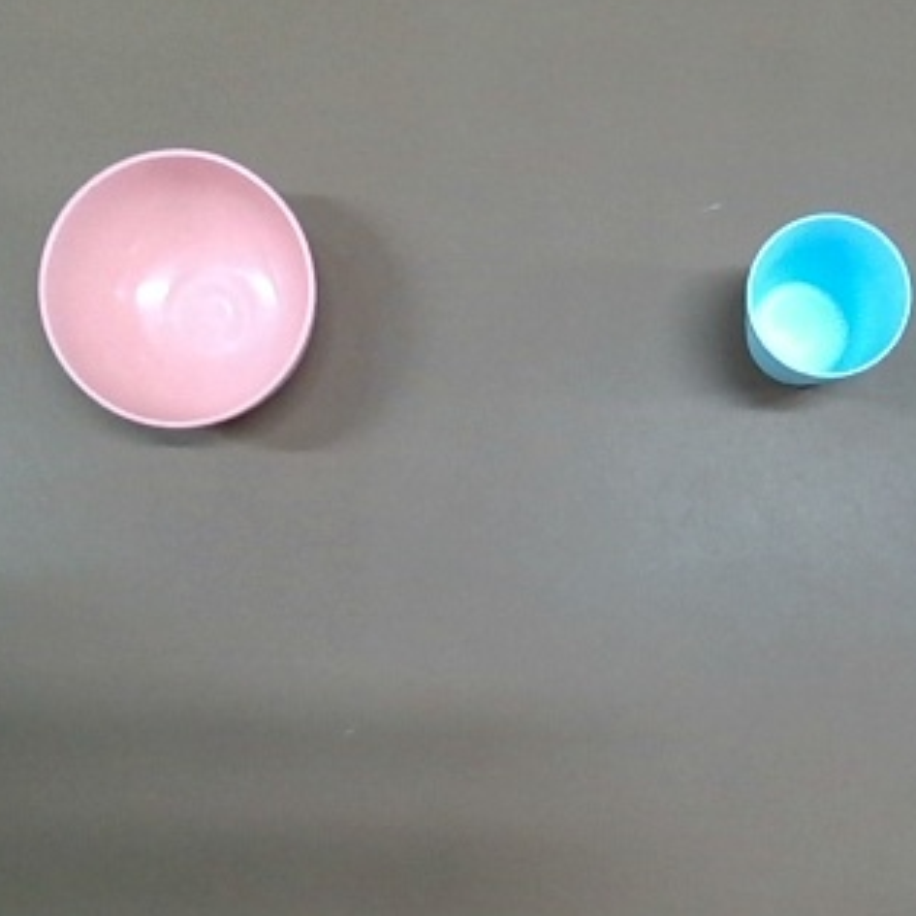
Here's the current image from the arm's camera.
Operator: Does a rightward nudge carry the pink bowl at 175,289 away from the centre or toward the centre of the image?
[A] away from the centre [B] toward the centre
Robot: [B]
Operator: With the gripper at the image centre, which of its sides is less likely to bump the pink bowl at 175,289, left or right?
[A] left [B] right
Robot: [B]
